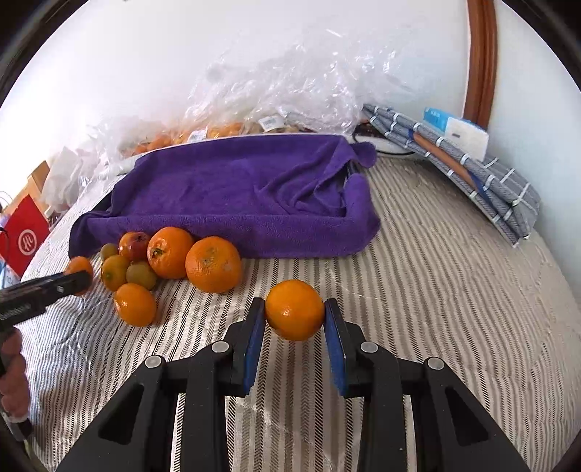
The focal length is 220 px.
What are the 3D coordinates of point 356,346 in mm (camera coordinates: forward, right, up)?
(73, 25, -41)

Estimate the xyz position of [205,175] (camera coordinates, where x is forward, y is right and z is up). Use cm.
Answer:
(30.0, -12.2, 8.8)

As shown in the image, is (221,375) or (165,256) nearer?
(221,375)

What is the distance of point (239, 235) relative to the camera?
6.74 inches

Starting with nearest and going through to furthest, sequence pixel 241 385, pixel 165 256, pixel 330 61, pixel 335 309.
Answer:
pixel 241 385 → pixel 335 309 → pixel 165 256 → pixel 330 61

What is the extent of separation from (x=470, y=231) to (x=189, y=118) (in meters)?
0.554

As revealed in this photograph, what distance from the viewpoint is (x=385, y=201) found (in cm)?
23.6

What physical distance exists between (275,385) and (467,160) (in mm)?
304

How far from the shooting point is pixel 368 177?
277 mm

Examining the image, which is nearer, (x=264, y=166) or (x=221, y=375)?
(x=221, y=375)

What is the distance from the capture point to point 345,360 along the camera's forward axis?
0.220 feet

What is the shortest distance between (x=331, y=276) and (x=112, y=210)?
0.285m

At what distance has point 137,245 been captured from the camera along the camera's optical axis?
0.509 ft

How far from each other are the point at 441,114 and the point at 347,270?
347 millimetres

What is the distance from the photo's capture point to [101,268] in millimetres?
146

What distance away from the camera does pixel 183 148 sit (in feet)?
1.094

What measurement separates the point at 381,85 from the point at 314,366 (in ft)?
1.098

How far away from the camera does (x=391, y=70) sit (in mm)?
208

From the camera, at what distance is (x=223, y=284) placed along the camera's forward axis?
14.6 cm

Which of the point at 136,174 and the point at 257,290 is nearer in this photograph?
the point at 257,290

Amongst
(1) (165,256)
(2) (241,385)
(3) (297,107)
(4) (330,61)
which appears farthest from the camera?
(3) (297,107)

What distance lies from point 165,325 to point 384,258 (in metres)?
0.182

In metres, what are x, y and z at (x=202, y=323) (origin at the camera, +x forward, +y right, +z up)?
(0.140, -0.062, -0.061)
